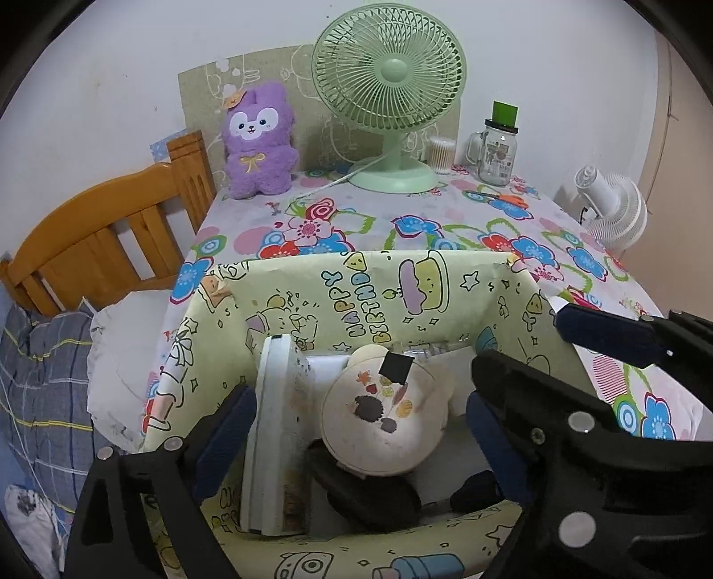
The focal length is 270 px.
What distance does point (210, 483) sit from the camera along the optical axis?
0.065 m

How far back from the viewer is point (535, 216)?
40.0 cm

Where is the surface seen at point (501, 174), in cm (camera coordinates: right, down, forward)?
(29.4, -28.4, 46.1)

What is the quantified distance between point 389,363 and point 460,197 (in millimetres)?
391

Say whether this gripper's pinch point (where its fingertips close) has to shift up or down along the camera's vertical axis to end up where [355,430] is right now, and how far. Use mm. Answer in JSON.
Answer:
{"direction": "down", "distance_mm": 30}

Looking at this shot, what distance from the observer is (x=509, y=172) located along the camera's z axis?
456 millimetres

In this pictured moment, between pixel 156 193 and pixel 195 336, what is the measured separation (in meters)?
0.520

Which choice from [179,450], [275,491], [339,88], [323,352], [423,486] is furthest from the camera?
[339,88]

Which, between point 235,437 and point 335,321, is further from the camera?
point 335,321

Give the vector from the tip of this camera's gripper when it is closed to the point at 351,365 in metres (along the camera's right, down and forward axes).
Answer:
(-0.004, -0.001, 0.037)

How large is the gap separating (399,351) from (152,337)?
342 millimetres

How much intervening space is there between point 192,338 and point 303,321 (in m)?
0.073

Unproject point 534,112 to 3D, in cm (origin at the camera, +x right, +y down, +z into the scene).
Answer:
(47.1, -53.4, 47.5)

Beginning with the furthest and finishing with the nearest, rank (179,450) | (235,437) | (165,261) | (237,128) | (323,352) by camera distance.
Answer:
(165,261) > (237,128) > (323,352) > (235,437) > (179,450)

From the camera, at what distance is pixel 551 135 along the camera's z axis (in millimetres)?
526

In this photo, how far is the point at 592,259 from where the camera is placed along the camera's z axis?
12.73 inches

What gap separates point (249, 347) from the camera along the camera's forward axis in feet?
0.577

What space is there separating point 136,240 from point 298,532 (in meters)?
0.697

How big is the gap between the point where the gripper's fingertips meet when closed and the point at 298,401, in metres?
0.050

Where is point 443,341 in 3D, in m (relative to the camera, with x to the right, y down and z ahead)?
(0.063, 0.023, 0.198)

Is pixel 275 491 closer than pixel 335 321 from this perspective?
Yes

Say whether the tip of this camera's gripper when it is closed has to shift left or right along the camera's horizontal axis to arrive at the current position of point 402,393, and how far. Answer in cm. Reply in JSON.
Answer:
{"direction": "right", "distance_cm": 2.5}

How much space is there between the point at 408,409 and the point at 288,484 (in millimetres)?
76

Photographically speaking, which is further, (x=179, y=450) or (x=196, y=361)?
(x=196, y=361)

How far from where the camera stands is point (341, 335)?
0.184m

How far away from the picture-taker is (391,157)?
43.8cm

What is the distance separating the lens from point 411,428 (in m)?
0.135
